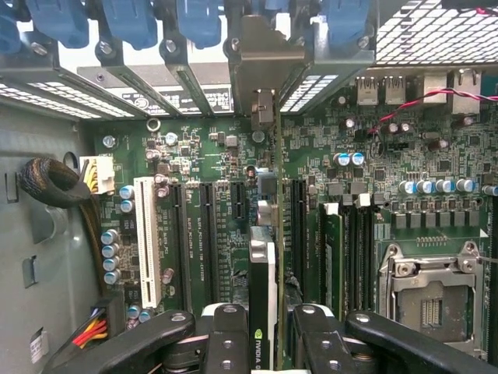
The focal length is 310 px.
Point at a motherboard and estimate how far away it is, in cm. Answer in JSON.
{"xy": [386, 206], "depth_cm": 21.3}
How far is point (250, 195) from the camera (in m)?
0.21
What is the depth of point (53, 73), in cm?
10.0
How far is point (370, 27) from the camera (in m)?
0.10
